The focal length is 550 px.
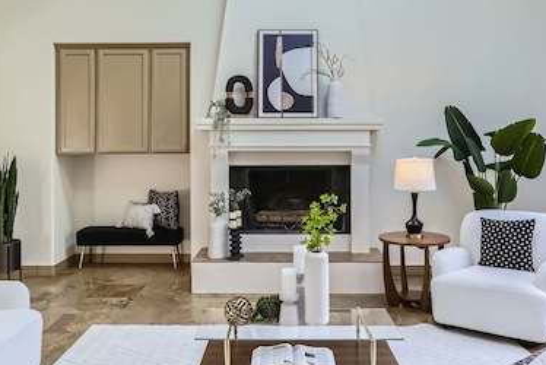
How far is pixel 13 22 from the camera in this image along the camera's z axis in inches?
235

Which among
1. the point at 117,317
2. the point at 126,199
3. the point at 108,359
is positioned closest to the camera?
the point at 108,359

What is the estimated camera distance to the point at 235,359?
9.75 feet

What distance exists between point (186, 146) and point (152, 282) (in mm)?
1502

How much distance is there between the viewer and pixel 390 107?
5890 millimetres

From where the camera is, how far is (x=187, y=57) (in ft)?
19.9

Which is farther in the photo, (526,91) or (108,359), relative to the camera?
(526,91)

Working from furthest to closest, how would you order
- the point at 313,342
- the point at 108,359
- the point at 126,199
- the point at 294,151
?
1. the point at 126,199
2. the point at 294,151
3. the point at 108,359
4. the point at 313,342

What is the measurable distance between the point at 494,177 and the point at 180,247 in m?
3.67

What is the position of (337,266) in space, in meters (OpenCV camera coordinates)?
(0.63, 0.80, 5.28)

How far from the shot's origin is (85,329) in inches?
172

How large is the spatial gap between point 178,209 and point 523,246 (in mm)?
3884

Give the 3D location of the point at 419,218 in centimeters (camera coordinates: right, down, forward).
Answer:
(161, 39, 596)

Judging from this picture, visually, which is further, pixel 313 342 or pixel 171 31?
pixel 171 31

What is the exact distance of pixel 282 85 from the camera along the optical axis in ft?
18.6

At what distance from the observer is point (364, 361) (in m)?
2.91

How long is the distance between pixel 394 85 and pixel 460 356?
3.13 m

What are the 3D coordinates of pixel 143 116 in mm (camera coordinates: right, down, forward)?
(-1440, -750, 6140)

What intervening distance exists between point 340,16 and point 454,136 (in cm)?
173

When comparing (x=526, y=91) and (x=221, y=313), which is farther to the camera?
(x=526, y=91)

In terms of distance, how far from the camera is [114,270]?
6.32m

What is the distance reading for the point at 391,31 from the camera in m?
5.86

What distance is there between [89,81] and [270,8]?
2176mm
